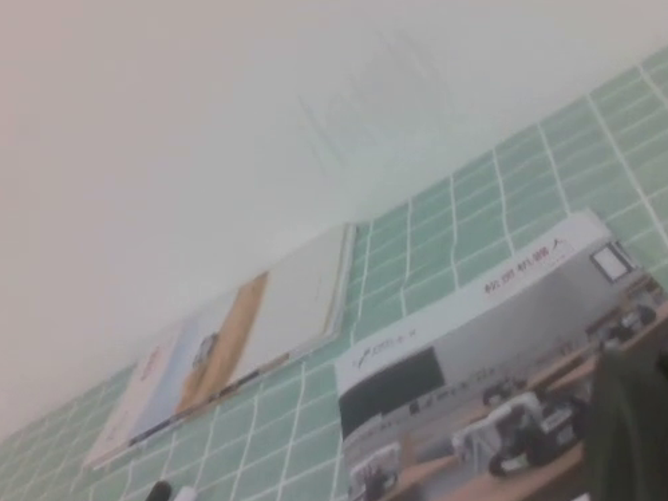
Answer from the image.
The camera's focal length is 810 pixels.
Find the distance between the spot at (621, 453) and the camera. Use a full sentence.
Answer:
The distance between the lens and the spot at (621, 453) is 98 mm.
Which is farther away in this picture, the spot at (631, 194) or the spot at (445, 421)? Use a full sentence.
Answer:
Ranking the spot at (631, 194) and the spot at (445, 421) by depth, the farther comes out as the spot at (631, 194).
distance camera the spot at (647, 148)
Use a full sentence.
Answer:
Seen from the camera, the spot at (647, 148) lies at a depth of 603 mm.
How much distance separates the camera from the spot at (529, 294)? Use a full sentence.
Answer:
From the viewpoint of this photo, the spot at (529, 294) is 535 mm away.
I'd like to know which is nearer the camera: the spot at (39, 110) or the spot at (611, 277). Use a full sentence.
Answer:
Of the spot at (39, 110) and the spot at (611, 277), the camera is closer to the spot at (611, 277).
how far the spot at (631, 194) from the spot at (611, 277)
Use a full sentence.
Answer:
The direct distance between the spot at (631, 194) and the spot at (611, 277) works out to 98 mm.
